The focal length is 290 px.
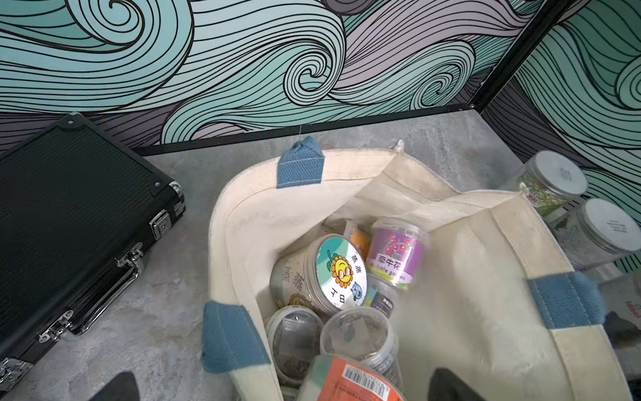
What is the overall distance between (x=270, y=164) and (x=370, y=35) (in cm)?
40.0

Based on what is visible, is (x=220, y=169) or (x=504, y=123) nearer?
(x=220, y=169)

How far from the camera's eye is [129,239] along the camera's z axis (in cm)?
30.6

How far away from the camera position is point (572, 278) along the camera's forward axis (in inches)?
9.95

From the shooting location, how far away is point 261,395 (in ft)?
0.468

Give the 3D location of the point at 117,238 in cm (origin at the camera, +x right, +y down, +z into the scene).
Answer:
(-22.7, 4.0, 29.7)

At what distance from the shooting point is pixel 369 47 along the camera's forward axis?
54.0 cm

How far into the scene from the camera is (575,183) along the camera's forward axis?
51.7 centimetres

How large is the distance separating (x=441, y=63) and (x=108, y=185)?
2.112 feet

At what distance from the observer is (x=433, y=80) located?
67.5cm

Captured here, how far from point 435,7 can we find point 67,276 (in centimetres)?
65.0

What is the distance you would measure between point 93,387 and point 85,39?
381 millimetres

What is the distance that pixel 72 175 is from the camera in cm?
32.2

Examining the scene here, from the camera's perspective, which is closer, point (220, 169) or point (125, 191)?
point (125, 191)

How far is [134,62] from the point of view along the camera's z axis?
37.8 cm

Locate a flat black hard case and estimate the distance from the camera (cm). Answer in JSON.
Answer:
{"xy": [7, 242], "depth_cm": 26.5}

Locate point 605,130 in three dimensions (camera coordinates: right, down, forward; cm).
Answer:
(52.7, -12.2, 62.7)

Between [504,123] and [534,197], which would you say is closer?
[534,197]
